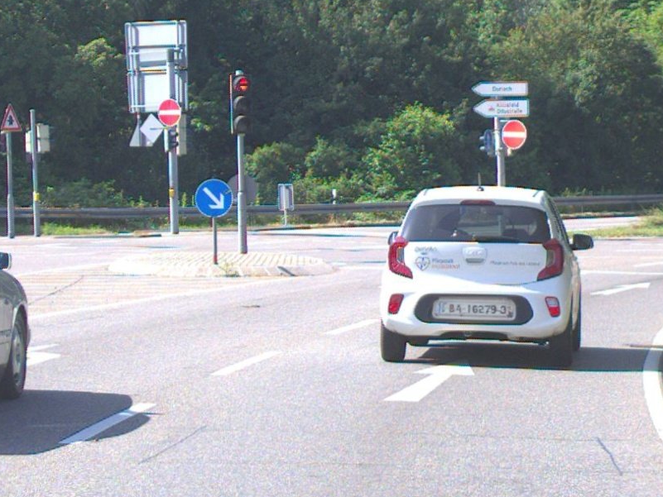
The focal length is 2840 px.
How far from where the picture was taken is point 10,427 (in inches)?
707

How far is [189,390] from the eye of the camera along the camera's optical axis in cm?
2127

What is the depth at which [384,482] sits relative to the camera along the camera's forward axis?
580 inches

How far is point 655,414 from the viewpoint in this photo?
1991 cm

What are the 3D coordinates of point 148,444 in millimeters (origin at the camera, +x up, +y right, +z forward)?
(-1157, -1089, 16882)

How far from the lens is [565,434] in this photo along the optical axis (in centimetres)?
1816

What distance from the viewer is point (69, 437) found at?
685 inches

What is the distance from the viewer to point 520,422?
62.5 feet

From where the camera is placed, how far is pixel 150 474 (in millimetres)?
15103

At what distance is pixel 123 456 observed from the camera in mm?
16033

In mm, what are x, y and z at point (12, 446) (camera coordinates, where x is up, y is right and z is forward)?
(-1150, -1869, 16647)

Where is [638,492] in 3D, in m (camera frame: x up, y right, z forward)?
(-1.24, 1.56, 14.49)
